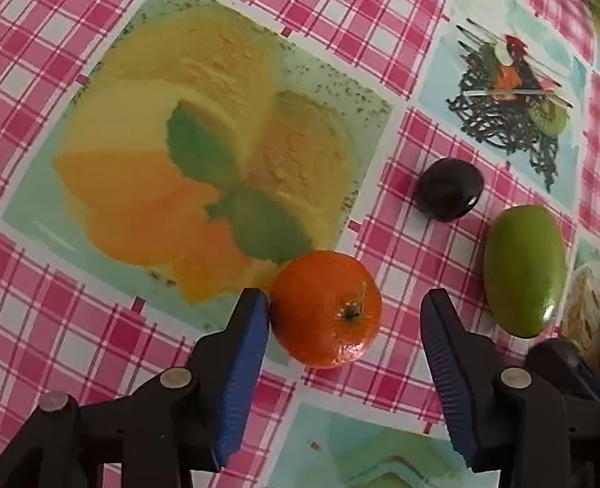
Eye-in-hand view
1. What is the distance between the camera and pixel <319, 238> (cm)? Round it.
15
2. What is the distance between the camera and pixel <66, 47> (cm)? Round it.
13
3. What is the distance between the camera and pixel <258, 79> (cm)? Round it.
15
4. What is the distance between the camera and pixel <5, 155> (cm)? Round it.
12
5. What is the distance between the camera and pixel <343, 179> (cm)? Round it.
16
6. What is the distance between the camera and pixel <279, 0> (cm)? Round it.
16
